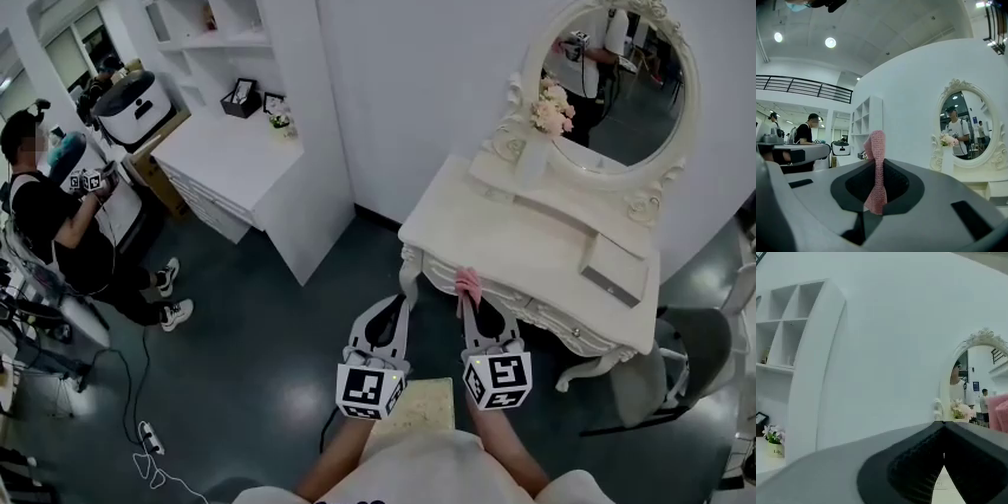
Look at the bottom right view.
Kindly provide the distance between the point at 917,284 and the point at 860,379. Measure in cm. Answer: 78.6 centimetres
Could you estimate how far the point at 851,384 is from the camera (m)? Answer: 0.997 metres
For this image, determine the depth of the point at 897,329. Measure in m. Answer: 0.950 metres
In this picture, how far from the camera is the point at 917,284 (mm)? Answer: 959 millimetres
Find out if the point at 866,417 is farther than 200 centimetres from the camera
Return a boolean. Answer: false
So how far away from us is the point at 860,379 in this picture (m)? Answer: 0.981 metres
